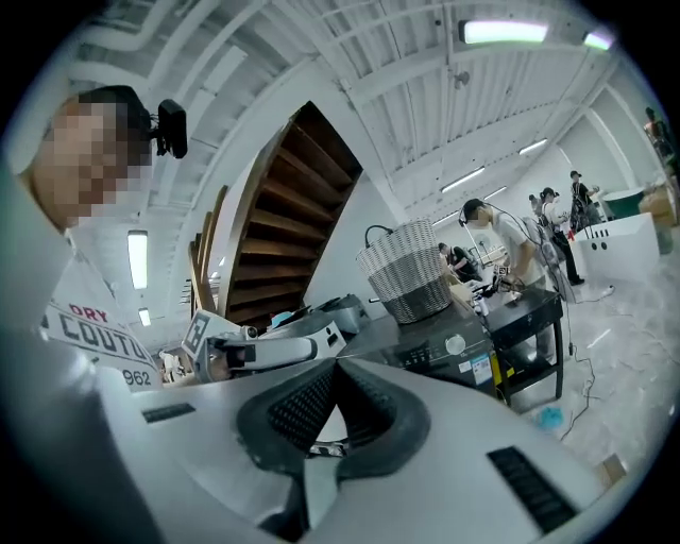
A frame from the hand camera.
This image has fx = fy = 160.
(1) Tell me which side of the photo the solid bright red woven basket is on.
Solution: The woven basket is right of center, but it is white and grey rather than bright red.
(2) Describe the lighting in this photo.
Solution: The room is brightly lit by ceiling lights, with dark vignetting around the edges of the view.
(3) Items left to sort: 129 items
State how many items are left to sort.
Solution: 129 items
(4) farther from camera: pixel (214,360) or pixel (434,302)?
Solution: Pixel (434,302)
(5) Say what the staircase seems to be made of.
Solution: The staircase appears to be made of brown wood.
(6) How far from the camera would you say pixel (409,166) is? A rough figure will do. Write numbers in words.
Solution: Seven feet
